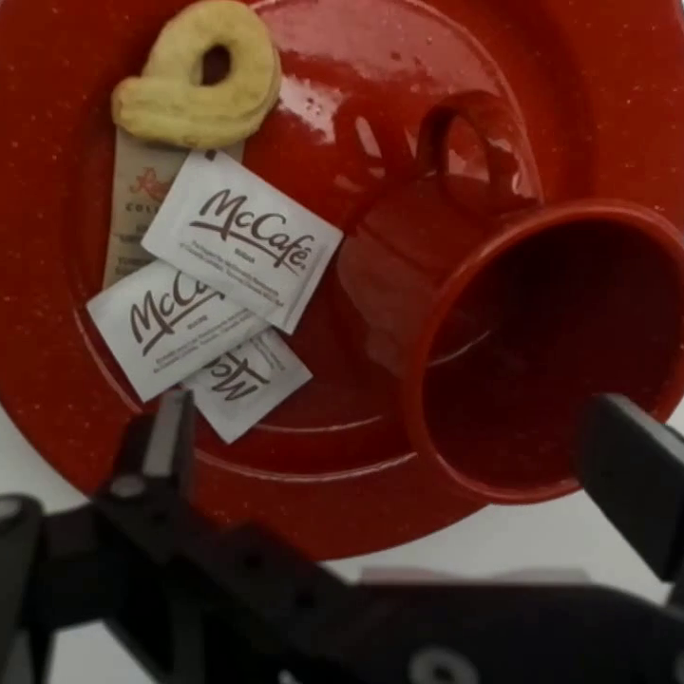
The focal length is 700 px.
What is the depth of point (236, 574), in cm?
9.0
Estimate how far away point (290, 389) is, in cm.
27.7
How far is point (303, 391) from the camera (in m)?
0.279
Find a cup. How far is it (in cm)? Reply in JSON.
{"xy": [526, 300], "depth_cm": 26.5}
